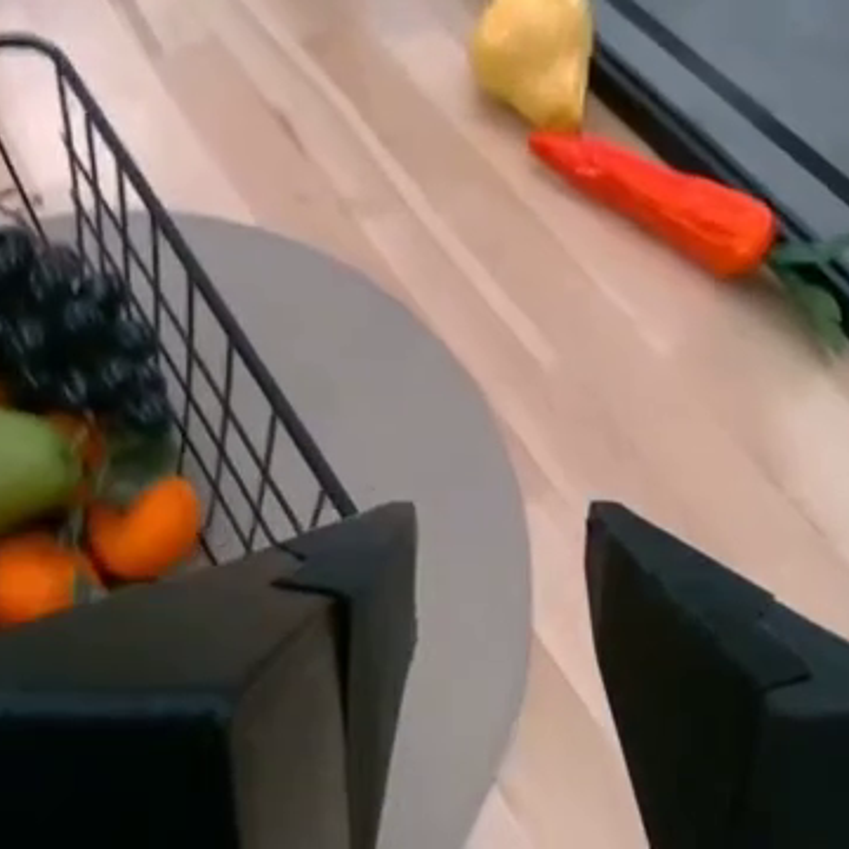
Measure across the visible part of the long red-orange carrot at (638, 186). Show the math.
Real span ≈ 15.2 cm
Opposite edges: (533, 134), (767, 251)
Apparent span = √((767 - 533)² + (251 - 134)²) = 262 px
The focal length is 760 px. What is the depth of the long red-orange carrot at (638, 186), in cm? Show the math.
Distance = focal length × real span / apparent span = 760 × 15.2 / 262 = 44.1 cm
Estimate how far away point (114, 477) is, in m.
0.294
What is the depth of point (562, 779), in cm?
30.0
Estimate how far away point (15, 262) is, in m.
0.285
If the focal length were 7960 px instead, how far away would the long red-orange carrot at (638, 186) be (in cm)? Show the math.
Distance = focal length × real span / apparent span = 7960 × 15.2 / 262 = 461.8 cm
